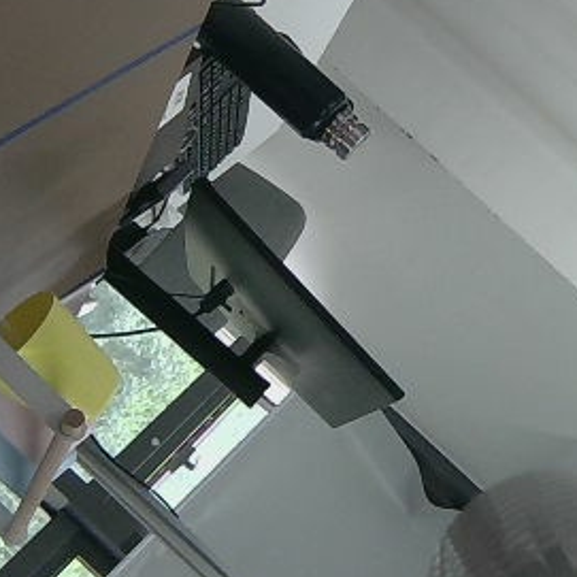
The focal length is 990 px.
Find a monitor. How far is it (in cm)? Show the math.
Pixel: (275, 314)
Opposite edges: (185, 218), (366, 413)
Apparent size = sqrt((366 - 185)**2 + (413 - 218)**2) = 266 px
True size ~ 31.3 cm
Distance from the camera = focal length * true size / apparent size = 990 * 31.3 / 266 = 116.5 cm
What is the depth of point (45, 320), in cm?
68.0
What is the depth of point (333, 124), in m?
1.111
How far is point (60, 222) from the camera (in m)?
0.887
